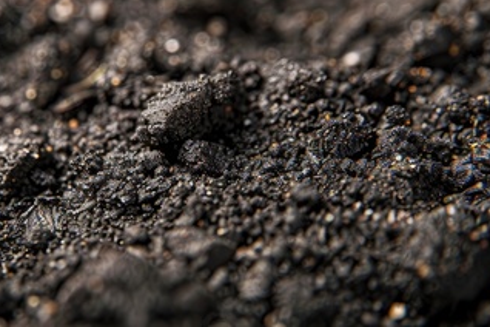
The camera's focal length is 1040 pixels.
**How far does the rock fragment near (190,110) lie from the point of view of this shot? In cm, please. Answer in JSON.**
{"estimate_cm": 16.5}

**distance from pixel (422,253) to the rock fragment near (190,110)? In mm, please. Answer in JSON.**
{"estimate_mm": 42}

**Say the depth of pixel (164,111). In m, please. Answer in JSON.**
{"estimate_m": 0.164}

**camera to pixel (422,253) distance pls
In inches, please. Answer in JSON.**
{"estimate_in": 5.7}

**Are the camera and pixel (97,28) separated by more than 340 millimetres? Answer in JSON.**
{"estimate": false}

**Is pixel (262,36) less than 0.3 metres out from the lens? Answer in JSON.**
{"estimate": true}

